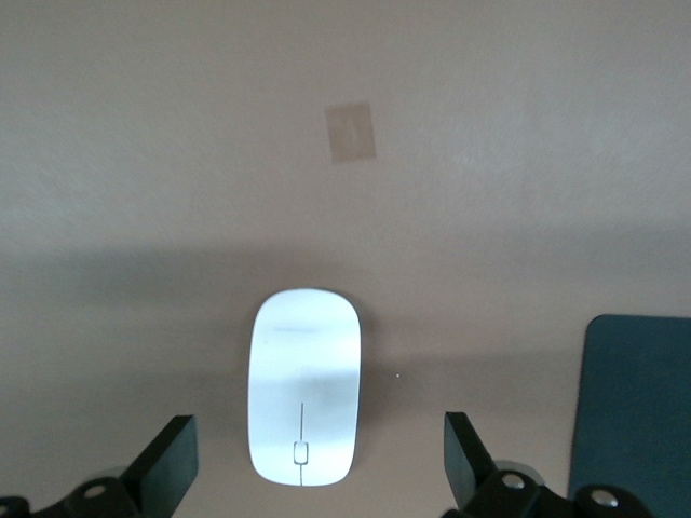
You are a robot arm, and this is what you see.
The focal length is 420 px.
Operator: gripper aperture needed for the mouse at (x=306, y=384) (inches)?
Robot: 2.4in
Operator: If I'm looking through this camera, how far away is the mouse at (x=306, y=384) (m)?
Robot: 0.223m
